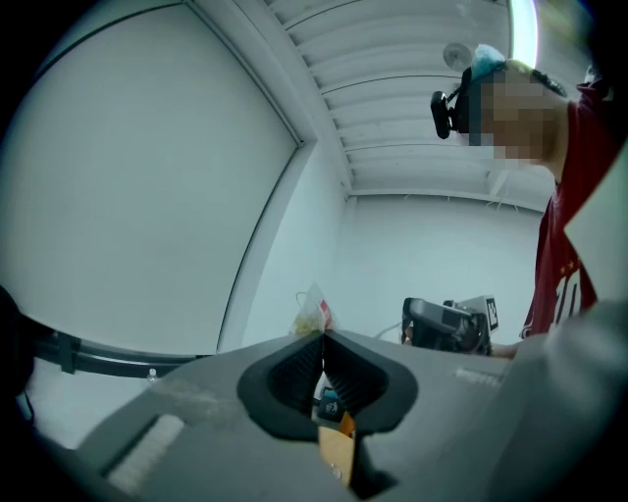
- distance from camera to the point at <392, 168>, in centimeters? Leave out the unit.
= 158.9
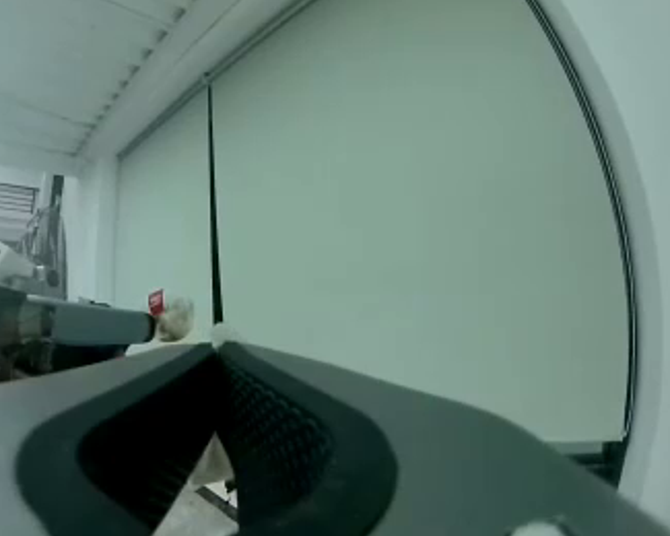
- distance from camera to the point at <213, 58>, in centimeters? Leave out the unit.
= 162.7
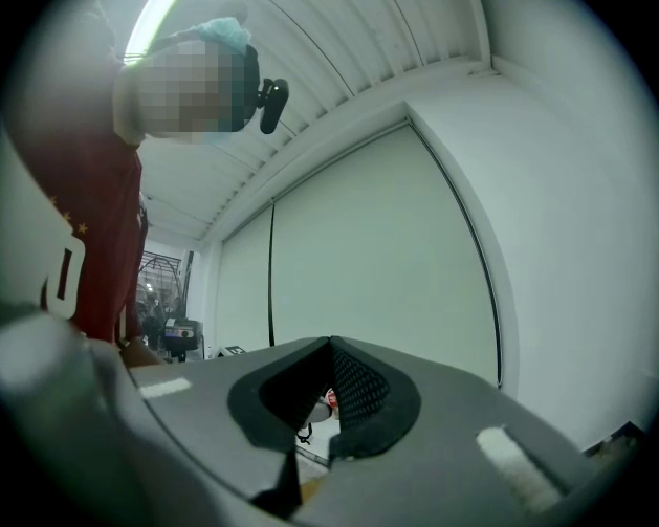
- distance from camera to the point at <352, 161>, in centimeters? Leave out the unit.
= 130.5
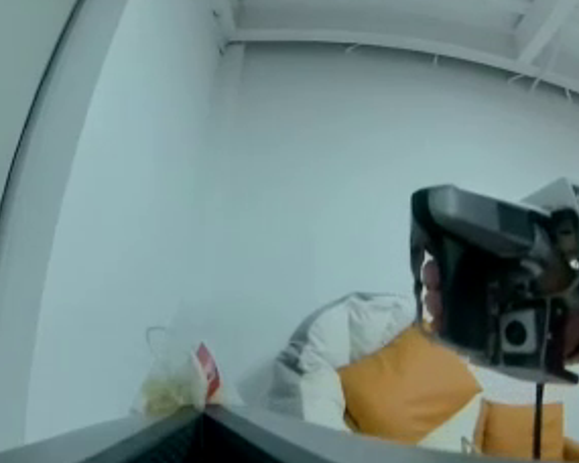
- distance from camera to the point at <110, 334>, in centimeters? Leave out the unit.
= 87.5
